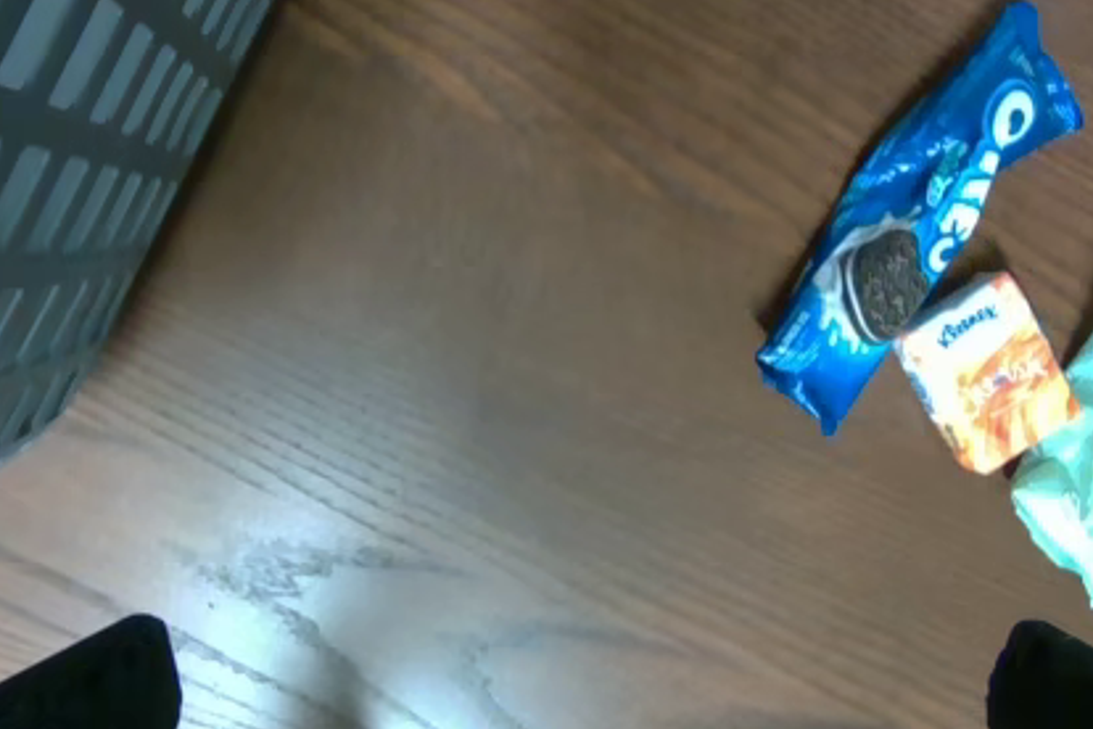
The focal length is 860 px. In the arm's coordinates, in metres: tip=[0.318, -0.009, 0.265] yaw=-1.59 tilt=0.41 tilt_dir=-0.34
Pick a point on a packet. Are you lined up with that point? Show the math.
Packet: at (1004, 106)
Where the gripper would land: (489, 400)
Offset right in the image ≈ 0.204 m
Offset up in the image ≈ 0.122 m
Image right, in the arm's axes = (cos(yaw), sin(yaw)) = (cos(-1.59), sin(-1.59)) = (-0.019, -1.000)
Image up, in the arm's axes = (-sin(yaw), cos(yaw)) = (1.000, -0.019)
Move = offset right × image right + offset up × image up = 0.204 × (-0.019, -1.000) + 0.122 × (1.000, -0.019) = (0.118, -0.206) m
Target = tip + move = (0.318, -0.009) + (0.118, -0.206) = (0.436, -0.215) m
Distance to move = √(0.118² + (-0.206)²) = 0.237 m
Lined up (within 0.02 m)? 0.237 ≥ 0.02, so no
